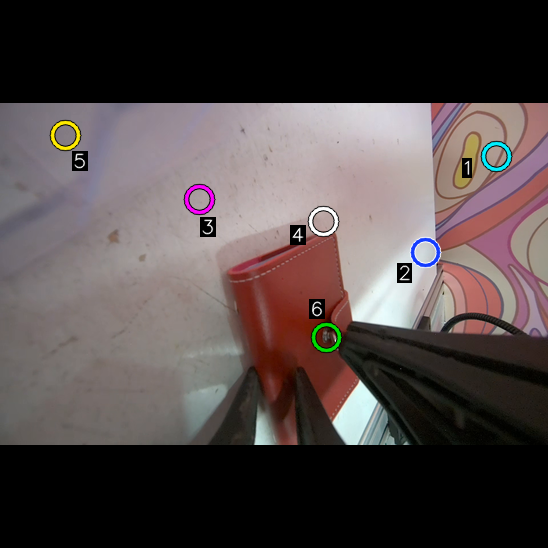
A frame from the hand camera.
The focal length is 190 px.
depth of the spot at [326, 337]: 4.3 inches
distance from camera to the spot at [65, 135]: 2.1 inches
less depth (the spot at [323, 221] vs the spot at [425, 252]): the spot at [323, 221]
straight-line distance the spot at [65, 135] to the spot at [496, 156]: 23.2 inches
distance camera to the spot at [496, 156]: 14.2 inches
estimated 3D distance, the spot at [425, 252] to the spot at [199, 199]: 16.1 inches
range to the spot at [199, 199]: 3.0 inches
